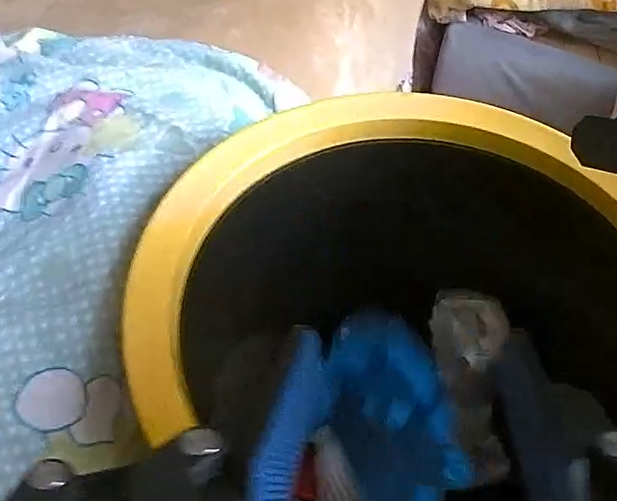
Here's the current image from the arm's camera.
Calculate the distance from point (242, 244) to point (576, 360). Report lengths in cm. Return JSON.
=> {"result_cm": 20.7}
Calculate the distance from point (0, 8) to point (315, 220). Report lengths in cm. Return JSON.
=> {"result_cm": 47.0}
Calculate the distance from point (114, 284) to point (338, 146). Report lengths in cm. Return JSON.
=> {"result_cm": 14.0}
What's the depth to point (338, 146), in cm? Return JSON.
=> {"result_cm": 28.3}
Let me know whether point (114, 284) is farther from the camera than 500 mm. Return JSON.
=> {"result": false}
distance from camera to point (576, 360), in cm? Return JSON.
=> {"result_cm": 28.5}
